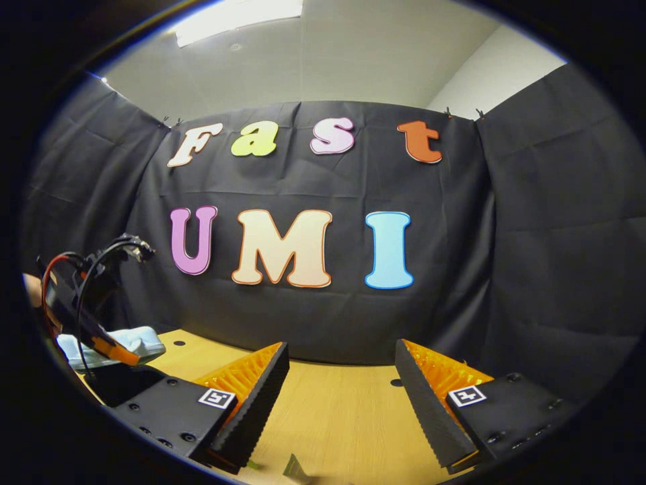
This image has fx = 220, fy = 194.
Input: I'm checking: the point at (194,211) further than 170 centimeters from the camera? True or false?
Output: false
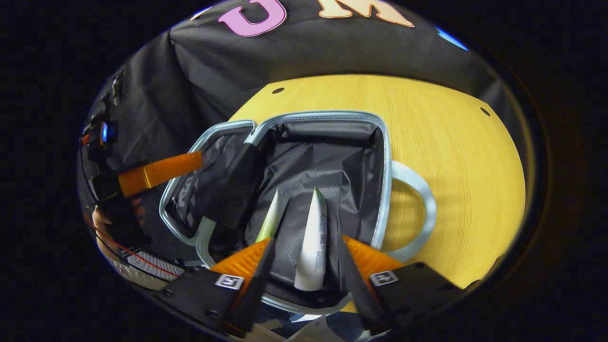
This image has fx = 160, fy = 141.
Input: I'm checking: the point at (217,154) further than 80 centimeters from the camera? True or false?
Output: false
